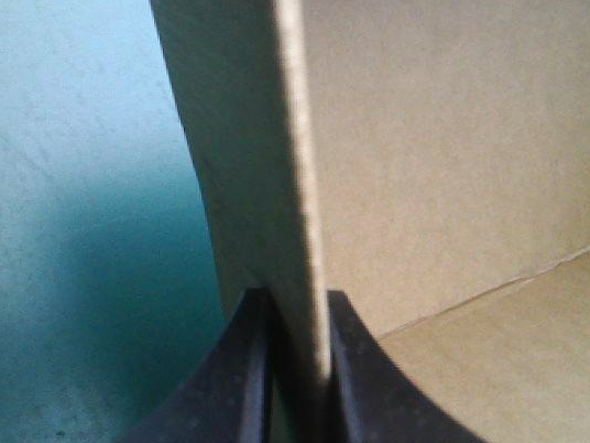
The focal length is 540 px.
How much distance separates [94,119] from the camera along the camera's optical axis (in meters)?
0.299

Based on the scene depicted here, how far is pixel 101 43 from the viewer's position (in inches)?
12.07

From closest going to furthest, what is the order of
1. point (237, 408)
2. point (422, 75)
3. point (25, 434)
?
1. point (237, 408)
2. point (422, 75)
3. point (25, 434)

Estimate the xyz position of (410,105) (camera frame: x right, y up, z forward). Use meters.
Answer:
(0.042, 0.043, 0.199)

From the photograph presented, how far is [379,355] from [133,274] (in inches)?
9.10

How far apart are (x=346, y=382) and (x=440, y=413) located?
0.014 m

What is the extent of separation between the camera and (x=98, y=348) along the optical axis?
28.5cm

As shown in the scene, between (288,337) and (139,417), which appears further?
(139,417)

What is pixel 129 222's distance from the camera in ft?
0.985

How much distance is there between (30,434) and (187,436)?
0.240 meters

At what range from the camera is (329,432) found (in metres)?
0.094

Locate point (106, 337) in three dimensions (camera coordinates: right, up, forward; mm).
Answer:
(-97, -60, 288)

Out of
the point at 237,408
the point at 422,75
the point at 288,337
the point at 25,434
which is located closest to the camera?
the point at 237,408

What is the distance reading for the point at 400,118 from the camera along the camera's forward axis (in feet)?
0.654

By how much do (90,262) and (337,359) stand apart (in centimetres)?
22.9

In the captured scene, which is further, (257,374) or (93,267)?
(93,267)

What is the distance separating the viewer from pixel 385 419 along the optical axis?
0.072 metres

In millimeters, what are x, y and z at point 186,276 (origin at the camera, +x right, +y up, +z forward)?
(-61, -31, 311)

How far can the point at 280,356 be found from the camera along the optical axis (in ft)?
0.386

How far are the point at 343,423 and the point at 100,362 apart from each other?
0.789 feet

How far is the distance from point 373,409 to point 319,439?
39 mm

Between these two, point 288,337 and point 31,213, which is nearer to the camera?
point 288,337

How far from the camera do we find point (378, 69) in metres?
0.188
